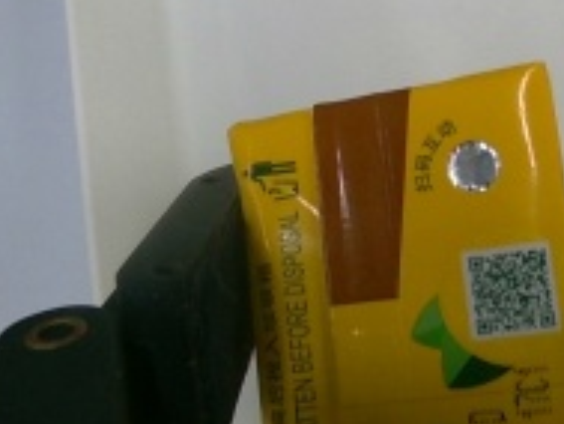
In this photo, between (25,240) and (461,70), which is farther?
(25,240)

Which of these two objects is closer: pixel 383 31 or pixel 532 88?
pixel 532 88

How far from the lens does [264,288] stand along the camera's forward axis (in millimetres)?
69

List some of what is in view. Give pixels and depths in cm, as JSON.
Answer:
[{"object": "carton", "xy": [428, 323], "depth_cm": 7.0}]

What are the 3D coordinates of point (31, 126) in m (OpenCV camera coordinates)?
(-0.080, -0.028, 0.228)

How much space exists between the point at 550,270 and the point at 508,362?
0.036 feet

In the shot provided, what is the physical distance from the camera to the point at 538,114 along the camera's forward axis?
0.069 metres

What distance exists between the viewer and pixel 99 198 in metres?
0.185

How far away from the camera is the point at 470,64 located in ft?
0.580

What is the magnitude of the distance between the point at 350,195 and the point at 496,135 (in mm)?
18

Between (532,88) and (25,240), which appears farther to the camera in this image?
(25,240)

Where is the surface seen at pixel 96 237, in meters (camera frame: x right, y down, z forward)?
(-0.047, 0.006, 0.182)

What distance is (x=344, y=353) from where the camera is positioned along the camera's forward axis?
7.4 cm

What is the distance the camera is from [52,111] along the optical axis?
0.226 meters

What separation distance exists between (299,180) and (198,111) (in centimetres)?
13.2

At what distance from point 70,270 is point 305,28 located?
10.4 centimetres

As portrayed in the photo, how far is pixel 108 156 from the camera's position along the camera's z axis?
0.189 metres

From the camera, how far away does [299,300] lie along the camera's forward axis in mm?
75
